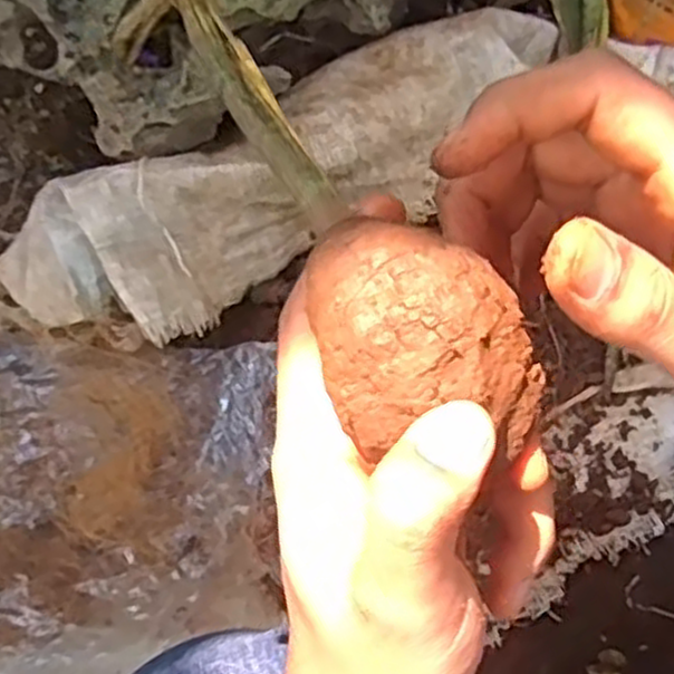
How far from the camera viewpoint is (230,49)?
0.280 metres

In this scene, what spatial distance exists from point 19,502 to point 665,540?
0.516 meters

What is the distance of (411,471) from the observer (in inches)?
7.24

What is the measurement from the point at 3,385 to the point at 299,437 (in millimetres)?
524

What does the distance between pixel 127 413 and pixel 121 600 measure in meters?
0.152

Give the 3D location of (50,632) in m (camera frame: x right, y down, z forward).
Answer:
(-0.192, 0.203, 0.602)

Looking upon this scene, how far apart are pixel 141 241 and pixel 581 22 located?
0.422 m

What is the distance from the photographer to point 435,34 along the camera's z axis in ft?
2.237

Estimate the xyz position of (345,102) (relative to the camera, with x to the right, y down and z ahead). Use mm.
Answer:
(10, -182, 672)

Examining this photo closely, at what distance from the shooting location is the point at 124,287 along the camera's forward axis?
647 millimetres

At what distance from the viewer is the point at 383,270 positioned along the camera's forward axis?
202mm

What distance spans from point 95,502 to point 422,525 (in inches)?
21.19

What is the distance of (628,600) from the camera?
69.1 centimetres

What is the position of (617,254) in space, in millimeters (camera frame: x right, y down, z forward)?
(62, -18, 181)

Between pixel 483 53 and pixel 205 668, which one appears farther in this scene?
pixel 483 53

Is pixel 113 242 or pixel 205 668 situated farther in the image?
pixel 113 242

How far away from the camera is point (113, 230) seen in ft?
2.144

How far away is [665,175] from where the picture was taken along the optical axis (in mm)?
200

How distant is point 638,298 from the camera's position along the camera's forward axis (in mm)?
180

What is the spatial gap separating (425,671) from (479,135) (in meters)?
0.130
